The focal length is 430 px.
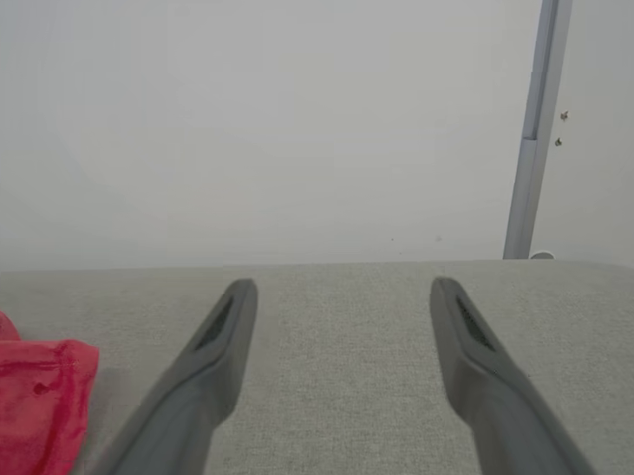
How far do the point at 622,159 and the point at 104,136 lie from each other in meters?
0.759

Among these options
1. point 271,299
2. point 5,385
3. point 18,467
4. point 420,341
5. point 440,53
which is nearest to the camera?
point 18,467

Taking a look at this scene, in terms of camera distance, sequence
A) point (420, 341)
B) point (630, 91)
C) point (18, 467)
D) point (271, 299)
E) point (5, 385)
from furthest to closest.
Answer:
point (630, 91), point (271, 299), point (420, 341), point (5, 385), point (18, 467)

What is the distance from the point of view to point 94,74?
1.810ft

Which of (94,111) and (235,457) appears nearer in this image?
(235,457)

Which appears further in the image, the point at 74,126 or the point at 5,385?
the point at 74,126

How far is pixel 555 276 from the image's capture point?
420 millimetres

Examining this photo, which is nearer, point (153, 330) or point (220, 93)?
point (153, 330)

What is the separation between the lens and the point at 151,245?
0.648m

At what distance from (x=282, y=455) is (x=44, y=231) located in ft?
1.884

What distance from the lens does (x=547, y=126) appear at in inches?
24.53

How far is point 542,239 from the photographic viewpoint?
0.700 metres

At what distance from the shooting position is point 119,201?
0.621 meters

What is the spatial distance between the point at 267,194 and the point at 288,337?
319 mm

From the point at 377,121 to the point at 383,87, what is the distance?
0.042 meters

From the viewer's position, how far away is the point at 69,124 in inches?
22.74

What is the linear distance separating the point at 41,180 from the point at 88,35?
0.212 metres

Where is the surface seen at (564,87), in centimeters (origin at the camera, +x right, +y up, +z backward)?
(35.6, 21.7, -60.3)

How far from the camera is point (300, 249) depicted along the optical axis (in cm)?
64.6

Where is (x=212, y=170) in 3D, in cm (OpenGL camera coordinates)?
(-14.3, 9.3, -60.0)

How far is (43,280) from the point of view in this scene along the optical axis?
18.01 inches

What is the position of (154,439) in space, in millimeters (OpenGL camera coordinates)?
(-25, -31, -66)

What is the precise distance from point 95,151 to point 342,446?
1.731 feet
